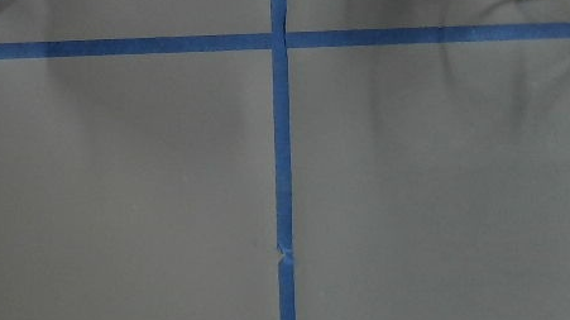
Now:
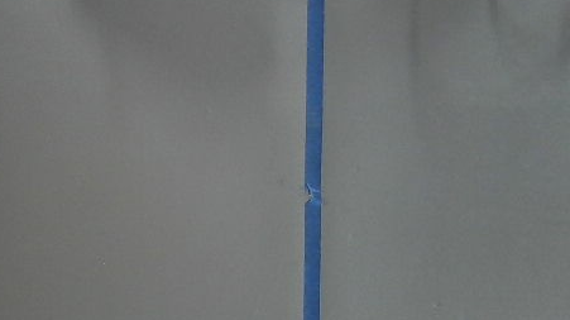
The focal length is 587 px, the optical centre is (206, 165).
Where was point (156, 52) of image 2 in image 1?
[131, 125]
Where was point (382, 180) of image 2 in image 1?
[350, 238]
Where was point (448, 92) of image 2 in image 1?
[408, 154]
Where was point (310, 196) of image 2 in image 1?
[283, 256]
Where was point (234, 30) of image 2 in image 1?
[205, 103]
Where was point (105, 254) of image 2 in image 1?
[89, 317]
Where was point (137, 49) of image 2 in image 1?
[114, 123]
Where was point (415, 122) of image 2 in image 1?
[379, 183]
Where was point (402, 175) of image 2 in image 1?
[369, 233]
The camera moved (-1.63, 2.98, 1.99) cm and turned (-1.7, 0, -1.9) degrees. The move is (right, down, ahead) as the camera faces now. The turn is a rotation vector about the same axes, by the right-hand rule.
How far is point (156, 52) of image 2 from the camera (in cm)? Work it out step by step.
In image 1: (131, 125)
Lens distortion: small
Without the rotation = (131, 125) rotated by (1.7, 0, 1.9) degrees = (132, 105)
Disparity in y = 105 − 52 = 53 px
Pixels from centre = 105 − 165 = -60 px
Depth = (focal length × move down − pixels from centre × move ahead) ÷ disparity = (587 × 2.98 − (-60) × 1.99) ÷ 53 = (1749.26 − (-119.4)) ÷ 53 = 1868.66 ÷ 53 = 35.3 cm
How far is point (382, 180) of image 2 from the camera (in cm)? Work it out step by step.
In image 1: (350, 238)
Lens distortion: small
Without the rotation = (350, 238) rotated by (1.7, 0, 1.9) degrees = (347, 225)
Disparity in y = 225 − 180 = 45 px
Pixels from centre = 225 − 165 = 60 px
Depth = (focal length × move down − pixels from centre × move ahead) ÷ disparity = (587 × 2.98 − 60 × 1.99) ÷ 45 = (1749.26 − 119.4) ÷ 45 = 1629.86 ÷ 45 = 36.2 cm
